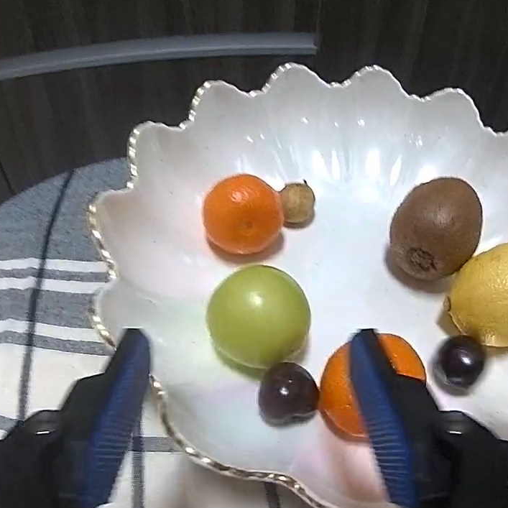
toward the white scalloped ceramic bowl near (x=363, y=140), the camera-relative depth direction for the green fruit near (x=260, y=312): farther
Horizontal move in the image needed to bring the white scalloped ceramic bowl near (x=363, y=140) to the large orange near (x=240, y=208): left.
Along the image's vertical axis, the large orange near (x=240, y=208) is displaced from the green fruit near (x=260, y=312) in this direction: up.
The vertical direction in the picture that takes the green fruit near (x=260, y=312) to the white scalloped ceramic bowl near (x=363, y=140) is up.
